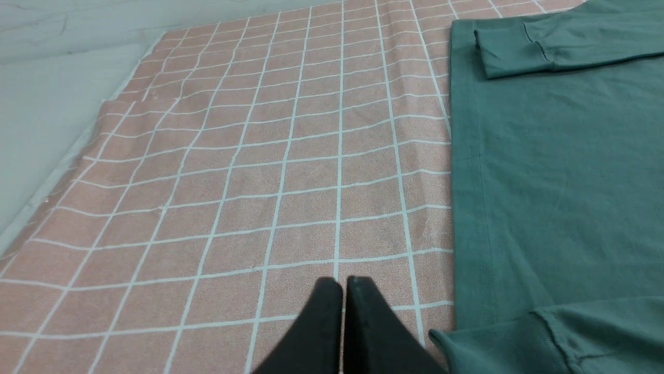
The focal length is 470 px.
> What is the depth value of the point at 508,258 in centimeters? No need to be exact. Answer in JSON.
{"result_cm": 28}
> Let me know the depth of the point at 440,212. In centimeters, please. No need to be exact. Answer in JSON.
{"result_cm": 32}
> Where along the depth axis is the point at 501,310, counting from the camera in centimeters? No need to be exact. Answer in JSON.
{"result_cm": 26}
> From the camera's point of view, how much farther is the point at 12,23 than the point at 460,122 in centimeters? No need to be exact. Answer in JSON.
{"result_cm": 37}
